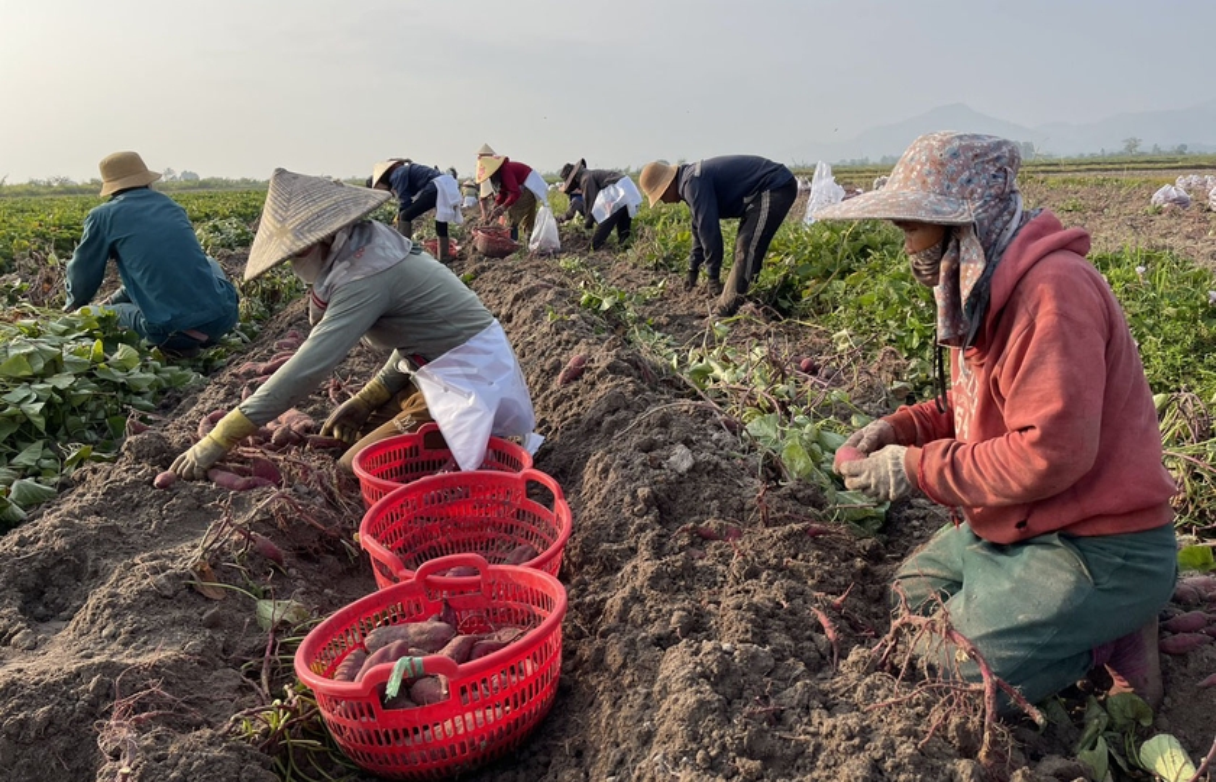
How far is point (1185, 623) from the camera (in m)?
2.070
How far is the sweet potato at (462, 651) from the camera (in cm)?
203.7
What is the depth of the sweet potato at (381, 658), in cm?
198.5
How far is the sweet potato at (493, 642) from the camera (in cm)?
210.3
